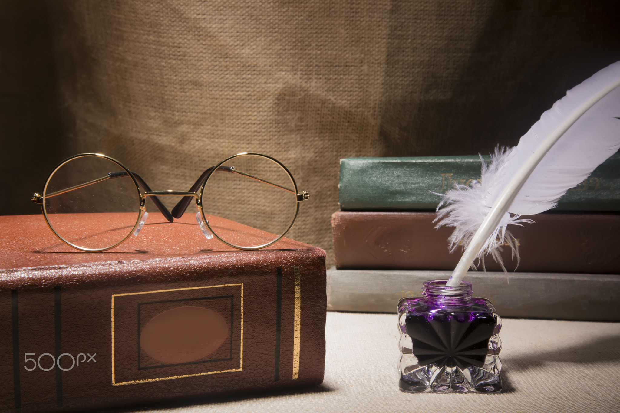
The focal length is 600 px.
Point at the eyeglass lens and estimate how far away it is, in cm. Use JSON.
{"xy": [92, 202], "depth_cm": 30.3}
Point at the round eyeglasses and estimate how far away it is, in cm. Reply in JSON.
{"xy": [123, 195], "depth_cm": 30.2}
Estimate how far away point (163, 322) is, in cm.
25.1
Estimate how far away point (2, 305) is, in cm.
23.0
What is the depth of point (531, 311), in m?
0.392
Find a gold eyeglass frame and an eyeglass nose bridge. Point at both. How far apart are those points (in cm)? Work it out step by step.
Gold eyeglass frame: at (170, 192), depth ≈ 28.5 cm
Eyeglass nose bridge: at (170, 193), depth ≈ 28.3 cm
Offset across the image ≈ 0.1 cm
Depth offset = 28.5 − 28.3 = 0.2 cm
Total distance = √(offset across the image² + depth offset²) = √(0.1² + 0.2²) = 0.2 cm
